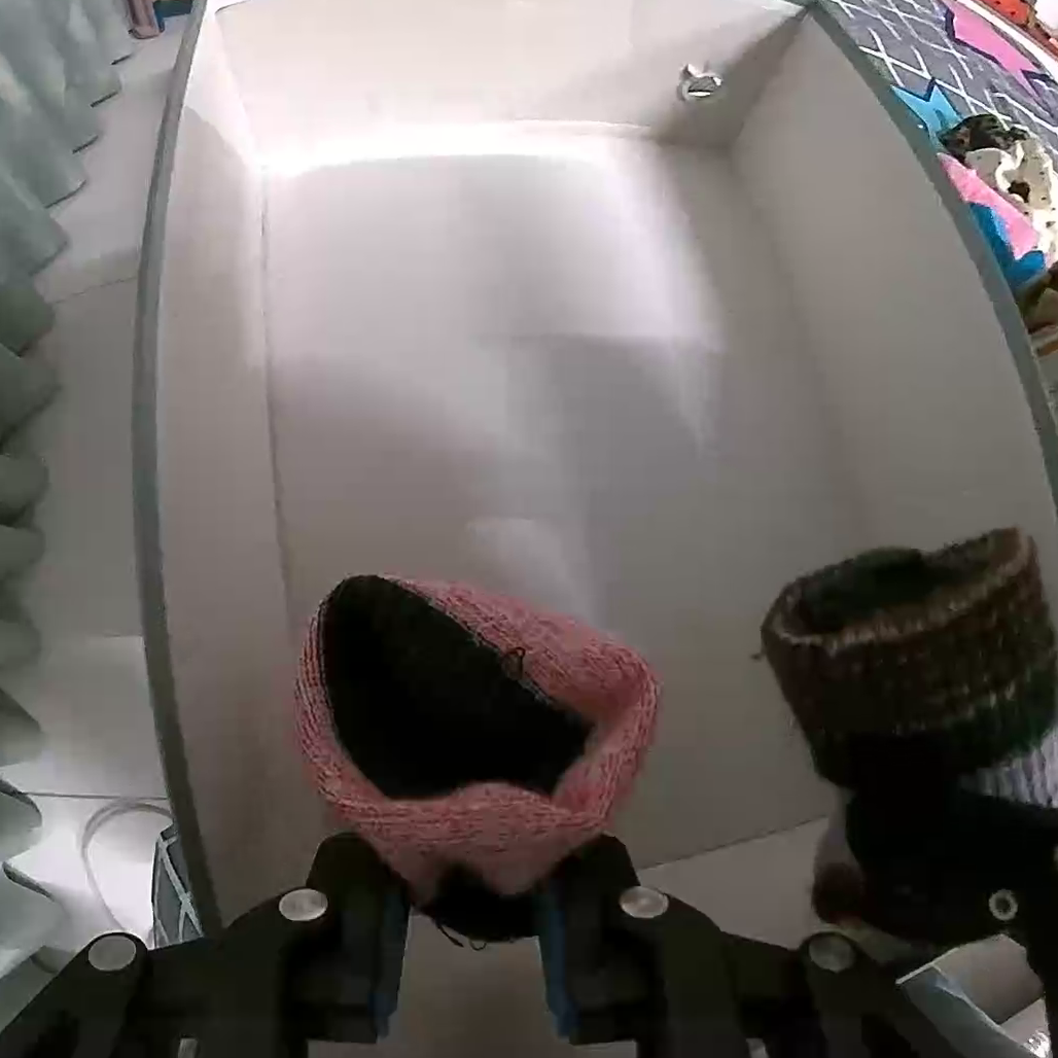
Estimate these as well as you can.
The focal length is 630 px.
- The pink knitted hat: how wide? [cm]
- 4.7 cm
